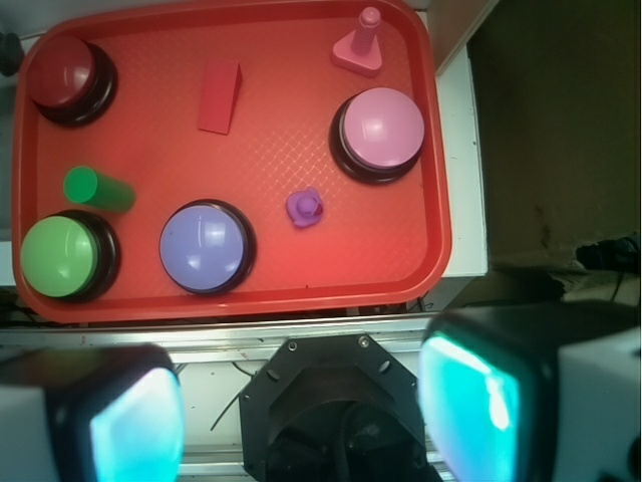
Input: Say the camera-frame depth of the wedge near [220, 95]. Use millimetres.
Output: Its depth is about 307 mm.
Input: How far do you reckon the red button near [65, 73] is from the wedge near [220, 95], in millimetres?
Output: That's roughly 143 mm.
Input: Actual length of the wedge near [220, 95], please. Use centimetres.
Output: Roughly 7.1 cm.
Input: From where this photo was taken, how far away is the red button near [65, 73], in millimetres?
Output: Roughly 282 mm from the viewpoint.
